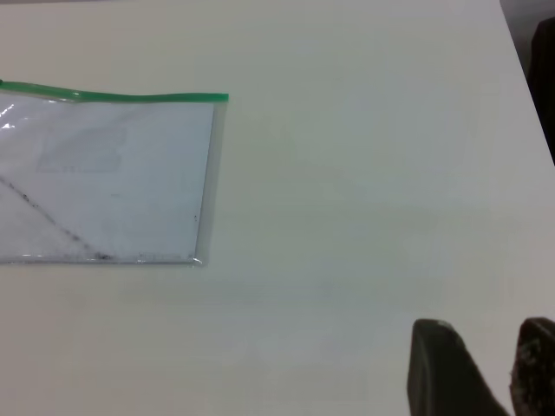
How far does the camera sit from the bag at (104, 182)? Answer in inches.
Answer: 23.2 inches
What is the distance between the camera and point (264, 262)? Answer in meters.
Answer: 0.532 meters
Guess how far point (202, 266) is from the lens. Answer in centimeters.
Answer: 53.2 centimeters
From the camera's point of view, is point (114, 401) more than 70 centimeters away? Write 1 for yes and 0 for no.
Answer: 0
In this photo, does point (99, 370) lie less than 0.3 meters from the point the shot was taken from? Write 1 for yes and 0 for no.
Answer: 0
